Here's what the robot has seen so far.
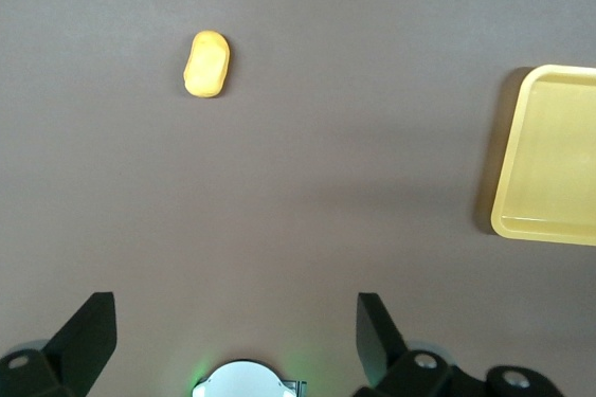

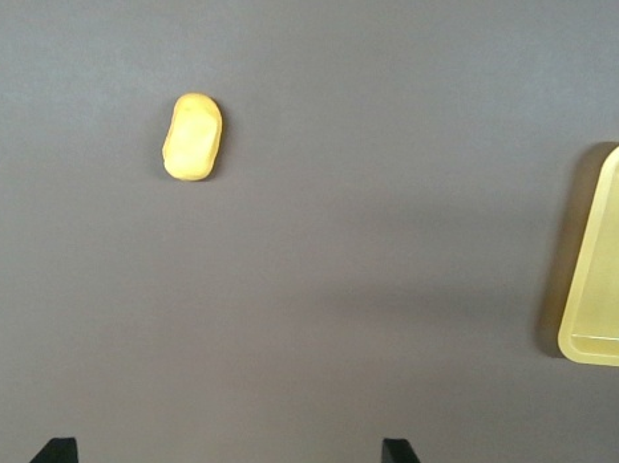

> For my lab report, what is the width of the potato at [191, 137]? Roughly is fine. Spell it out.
six centimetres
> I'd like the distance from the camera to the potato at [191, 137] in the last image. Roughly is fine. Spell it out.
fifty-four centimetres
